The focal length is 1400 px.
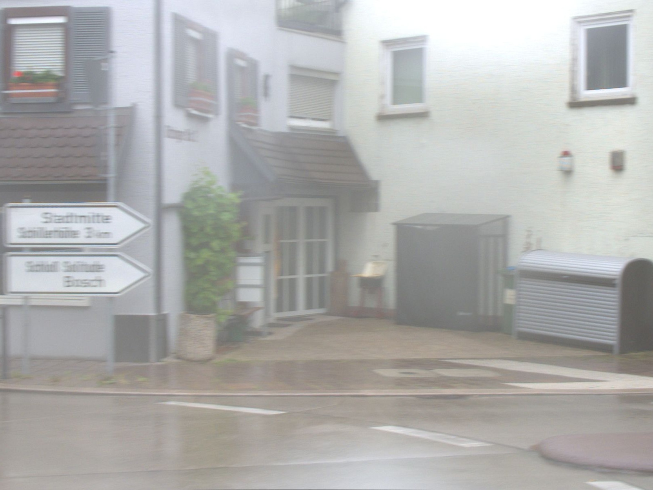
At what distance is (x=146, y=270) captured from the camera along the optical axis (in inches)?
628

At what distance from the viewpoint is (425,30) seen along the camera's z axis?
24.3 m

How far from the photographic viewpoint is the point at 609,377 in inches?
678

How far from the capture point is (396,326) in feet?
75.1

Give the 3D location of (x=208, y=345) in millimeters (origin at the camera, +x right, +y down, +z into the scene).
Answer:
(-1509, 1278, 17873)

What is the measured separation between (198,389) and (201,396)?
57 cm

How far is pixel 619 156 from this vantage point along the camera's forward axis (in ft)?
69.9

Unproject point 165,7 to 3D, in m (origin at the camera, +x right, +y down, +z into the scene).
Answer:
(-2.03, -2.96, 17.55)

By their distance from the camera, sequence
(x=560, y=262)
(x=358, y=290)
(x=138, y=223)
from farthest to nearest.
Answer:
(x=358, y=290), (x=560, y=262), (x=138, y=223)

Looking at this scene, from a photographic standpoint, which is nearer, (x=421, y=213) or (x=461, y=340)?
(x=461, y=340)

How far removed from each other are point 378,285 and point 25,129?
876cm

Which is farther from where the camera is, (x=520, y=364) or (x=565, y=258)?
(x=565, y=258)

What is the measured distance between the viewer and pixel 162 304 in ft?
57.8

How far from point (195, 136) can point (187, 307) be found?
2.28 m

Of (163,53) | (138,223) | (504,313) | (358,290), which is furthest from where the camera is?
(358,290)

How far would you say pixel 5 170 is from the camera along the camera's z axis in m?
16.1

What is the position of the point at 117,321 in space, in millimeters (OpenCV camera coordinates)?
(-2685, 983, 17905)

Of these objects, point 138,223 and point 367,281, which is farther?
point 367,281

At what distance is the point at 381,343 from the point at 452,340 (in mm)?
1280

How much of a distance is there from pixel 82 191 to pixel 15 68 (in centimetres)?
178

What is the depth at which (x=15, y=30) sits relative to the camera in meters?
17.9

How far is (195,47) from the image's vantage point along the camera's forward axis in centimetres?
1863

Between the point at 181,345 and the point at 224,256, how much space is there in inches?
52.5
